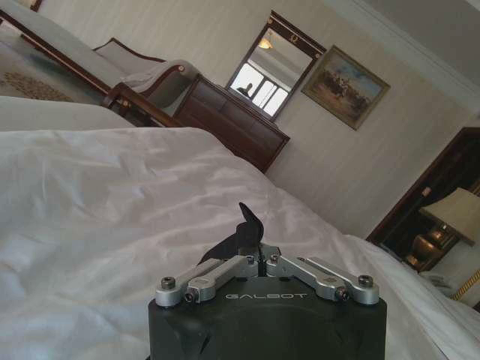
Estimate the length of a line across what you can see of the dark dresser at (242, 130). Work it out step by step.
True span ≈ 112.5 cm
Edges: (185, 97), (279, 151)
Apparent span = √((279 − 185)² + (151 − 97)²) = 108 px
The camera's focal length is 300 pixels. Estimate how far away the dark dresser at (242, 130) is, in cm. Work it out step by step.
Depth = focal length × true span / apparent span = 300 × 112.5 / 108 = 312.5 cm
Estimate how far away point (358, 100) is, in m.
3.368
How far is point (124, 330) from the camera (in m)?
0.290
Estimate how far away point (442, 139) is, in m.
3.393
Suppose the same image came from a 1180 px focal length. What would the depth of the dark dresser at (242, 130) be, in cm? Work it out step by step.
Depth = focal length × true span / apparent span = 1180 × 112.5 / 108 = 1229.2 cm
